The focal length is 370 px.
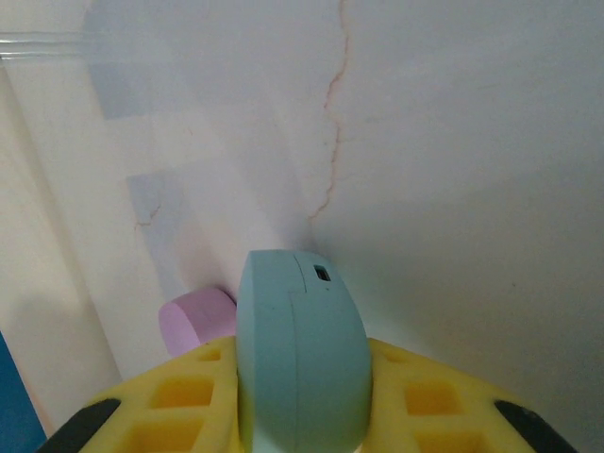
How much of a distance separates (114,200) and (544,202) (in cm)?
29.1

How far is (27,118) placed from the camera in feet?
1.750

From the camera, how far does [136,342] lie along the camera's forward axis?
15.98 inches

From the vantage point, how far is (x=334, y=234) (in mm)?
105

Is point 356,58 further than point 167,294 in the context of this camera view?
No

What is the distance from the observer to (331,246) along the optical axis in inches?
4.25

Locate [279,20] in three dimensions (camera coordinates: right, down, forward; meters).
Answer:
(-0.005, -0.053, 0.096)

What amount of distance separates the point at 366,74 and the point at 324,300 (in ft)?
0.165

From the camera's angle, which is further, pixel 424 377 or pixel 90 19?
pixel 90 19

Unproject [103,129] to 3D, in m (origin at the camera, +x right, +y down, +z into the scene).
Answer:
(-0.134, -0.065, 0.251)

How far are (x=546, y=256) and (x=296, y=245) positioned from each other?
0.236 ft

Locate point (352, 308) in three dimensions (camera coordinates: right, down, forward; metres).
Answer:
(0.011, 0.018, 0.079)

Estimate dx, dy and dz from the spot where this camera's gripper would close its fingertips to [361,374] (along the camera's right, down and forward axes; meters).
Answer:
(0.010, -0.005, -0.023)

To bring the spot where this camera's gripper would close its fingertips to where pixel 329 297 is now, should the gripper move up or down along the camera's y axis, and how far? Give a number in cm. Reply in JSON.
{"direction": "up", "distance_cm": 1.9}

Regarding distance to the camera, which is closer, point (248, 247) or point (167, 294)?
point (248, 247)

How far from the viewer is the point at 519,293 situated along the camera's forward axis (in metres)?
0.070

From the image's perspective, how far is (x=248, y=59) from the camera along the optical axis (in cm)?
11.1

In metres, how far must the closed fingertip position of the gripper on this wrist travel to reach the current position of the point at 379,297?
0.025

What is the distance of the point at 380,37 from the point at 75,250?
63.8 cm

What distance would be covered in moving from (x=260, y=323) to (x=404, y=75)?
0.057 metres

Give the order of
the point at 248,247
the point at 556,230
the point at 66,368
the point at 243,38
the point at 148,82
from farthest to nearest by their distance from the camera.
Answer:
1. the point at 66,368
2. the point at 148,82
3. the point at 248,247
4. the point at 243,38
5. the point at 556,230

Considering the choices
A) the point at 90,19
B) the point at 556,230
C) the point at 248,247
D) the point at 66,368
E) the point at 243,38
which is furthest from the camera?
the point at 66,368

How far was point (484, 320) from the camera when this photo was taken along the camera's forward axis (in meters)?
0.078

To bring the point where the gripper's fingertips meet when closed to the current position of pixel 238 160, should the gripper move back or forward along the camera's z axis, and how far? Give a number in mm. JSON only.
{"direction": "forward", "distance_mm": 39}

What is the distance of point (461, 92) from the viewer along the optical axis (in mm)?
67

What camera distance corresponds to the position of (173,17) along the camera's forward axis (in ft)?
0.446
